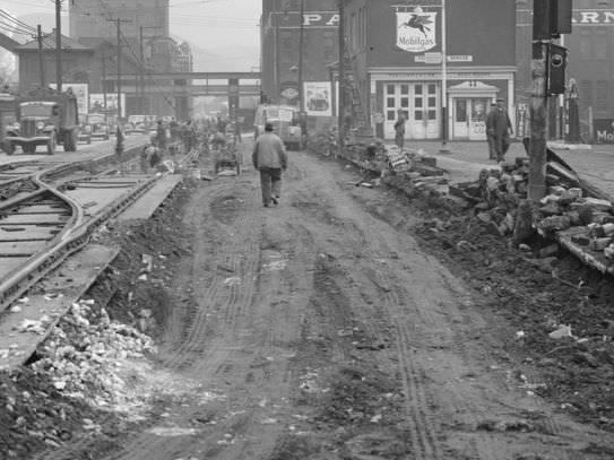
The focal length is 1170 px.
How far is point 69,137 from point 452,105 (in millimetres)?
20947

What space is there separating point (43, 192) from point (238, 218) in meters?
5.39

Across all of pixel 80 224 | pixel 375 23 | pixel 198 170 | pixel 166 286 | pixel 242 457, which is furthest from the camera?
pixel 375 23

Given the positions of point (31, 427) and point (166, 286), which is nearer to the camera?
point (31, 427)

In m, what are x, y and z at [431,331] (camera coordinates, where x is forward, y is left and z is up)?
(9.96, -1.05, -0.86)

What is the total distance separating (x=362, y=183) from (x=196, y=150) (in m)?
21.8

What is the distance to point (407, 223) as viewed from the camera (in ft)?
59.4

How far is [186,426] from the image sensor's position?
6.80 metres

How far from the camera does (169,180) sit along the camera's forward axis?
87.2 feet

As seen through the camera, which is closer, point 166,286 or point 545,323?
point 545,323

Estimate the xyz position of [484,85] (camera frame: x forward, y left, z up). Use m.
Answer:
(62.36, -9.30, 7.60)

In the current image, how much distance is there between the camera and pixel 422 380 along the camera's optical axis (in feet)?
26.6

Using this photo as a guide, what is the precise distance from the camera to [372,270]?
13.0 m

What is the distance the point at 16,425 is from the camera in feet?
20.4

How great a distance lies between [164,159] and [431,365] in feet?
97.4

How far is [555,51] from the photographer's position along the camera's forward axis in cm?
1600

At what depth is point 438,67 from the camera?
63.8m

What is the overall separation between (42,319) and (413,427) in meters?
3.29

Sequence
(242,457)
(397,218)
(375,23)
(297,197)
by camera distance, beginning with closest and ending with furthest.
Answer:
(242,457) < (397,218) < (297,197) < (375,23)

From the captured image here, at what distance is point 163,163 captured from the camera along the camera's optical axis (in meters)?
32.9

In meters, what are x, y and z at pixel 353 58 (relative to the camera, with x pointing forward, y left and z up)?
(65.69, -2.56, 9.56)

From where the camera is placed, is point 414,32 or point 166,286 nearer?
point 166,286

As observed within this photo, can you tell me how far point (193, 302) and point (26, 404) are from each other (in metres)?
4.82
